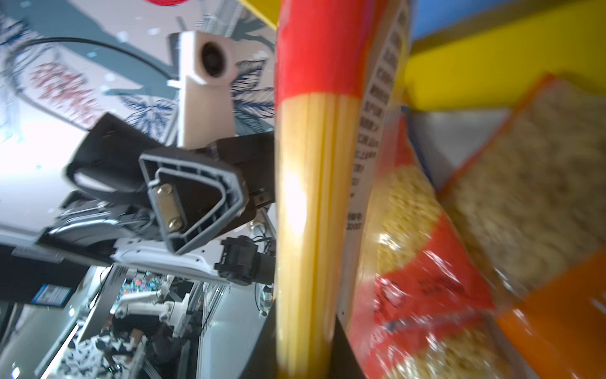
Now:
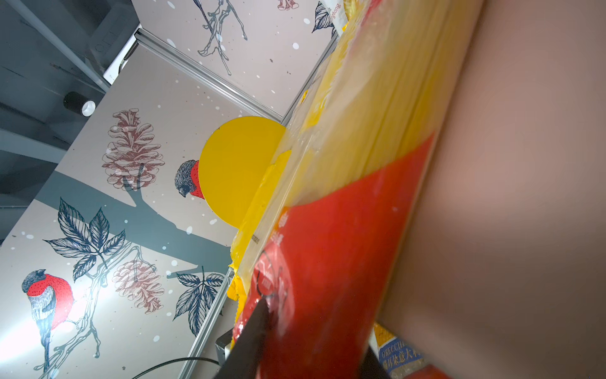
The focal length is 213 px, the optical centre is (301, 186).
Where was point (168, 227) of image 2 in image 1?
[91, 26]
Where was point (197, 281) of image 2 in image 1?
[144, 105]
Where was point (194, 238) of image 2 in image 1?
[131, 49]
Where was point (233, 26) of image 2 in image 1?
out of view
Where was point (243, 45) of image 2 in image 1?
out of view
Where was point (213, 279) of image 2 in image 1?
[163, 106]
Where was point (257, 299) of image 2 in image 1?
moved
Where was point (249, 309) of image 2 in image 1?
moved
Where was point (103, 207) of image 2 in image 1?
out of view
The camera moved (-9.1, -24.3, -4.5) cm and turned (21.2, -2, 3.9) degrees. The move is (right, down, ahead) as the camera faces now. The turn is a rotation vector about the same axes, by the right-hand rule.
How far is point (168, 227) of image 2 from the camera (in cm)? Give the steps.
In image 1: (91, 26)
Lens distortion: small, but non-square pixels can throw off triangulation
Depth by eye ~ 68.9 cm
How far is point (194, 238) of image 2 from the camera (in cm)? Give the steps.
In image 1: (131, 49)
Lens distortion: small, but non-square pixels can throw off triangulation
Depth by eye ~ 71.1 cm
